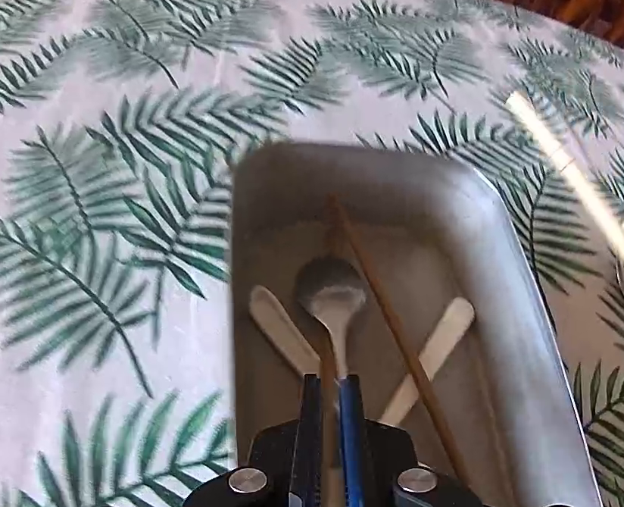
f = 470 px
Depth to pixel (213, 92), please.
11.7 in or so.
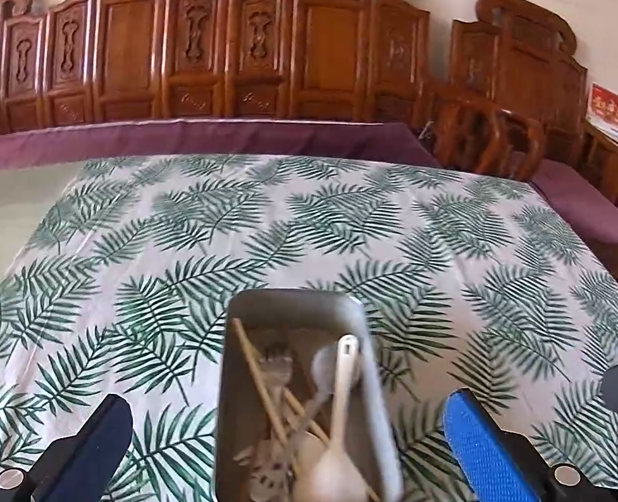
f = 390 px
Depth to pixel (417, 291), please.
17.9 in or so.
